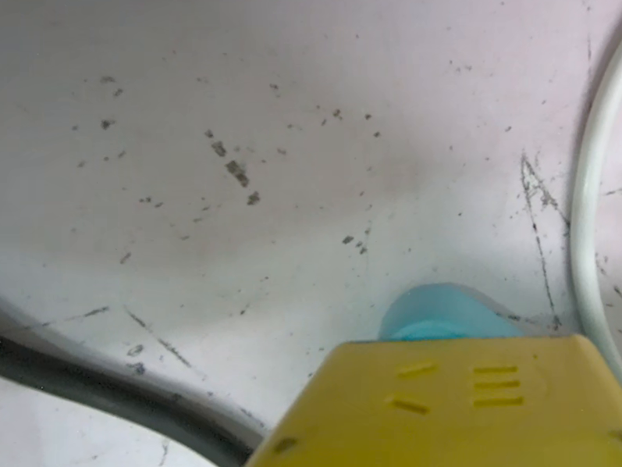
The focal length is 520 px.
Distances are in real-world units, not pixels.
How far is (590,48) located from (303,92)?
0.273 feet

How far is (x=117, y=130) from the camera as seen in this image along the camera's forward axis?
139 millimetres

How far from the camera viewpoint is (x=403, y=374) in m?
0.094

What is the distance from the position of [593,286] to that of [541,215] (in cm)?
2.6

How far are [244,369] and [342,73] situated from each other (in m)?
0.076

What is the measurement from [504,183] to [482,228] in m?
0.014

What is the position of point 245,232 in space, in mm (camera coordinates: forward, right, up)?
(142, -14, 1)

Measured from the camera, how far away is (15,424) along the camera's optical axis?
0.147 m

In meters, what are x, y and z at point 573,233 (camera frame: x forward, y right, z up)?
(0.141, 0.077, 0.000)

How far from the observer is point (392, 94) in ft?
0.453

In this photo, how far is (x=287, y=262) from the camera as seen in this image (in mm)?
143

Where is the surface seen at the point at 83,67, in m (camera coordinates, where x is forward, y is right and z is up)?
(0.137, -0.049, 0.036)

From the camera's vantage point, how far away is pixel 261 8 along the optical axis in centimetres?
13.5

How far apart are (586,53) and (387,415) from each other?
4.57 inches

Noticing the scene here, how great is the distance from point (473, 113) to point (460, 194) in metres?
0.021

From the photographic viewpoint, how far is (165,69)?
0.450ft

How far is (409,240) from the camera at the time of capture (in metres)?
0.143

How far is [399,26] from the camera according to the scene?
0.446ft
